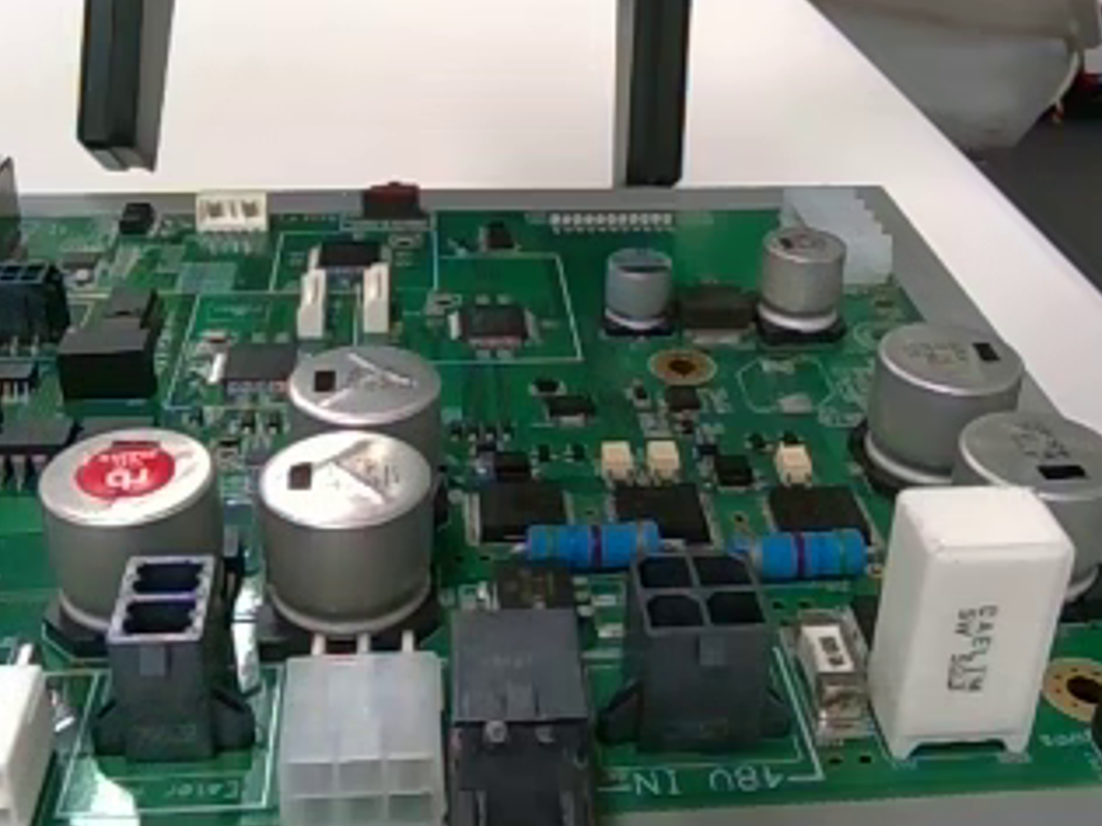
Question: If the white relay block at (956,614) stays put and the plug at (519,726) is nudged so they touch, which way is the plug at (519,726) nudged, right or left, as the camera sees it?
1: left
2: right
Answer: 2

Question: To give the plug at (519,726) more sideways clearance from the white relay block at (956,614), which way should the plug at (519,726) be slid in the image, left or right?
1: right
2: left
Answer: 2

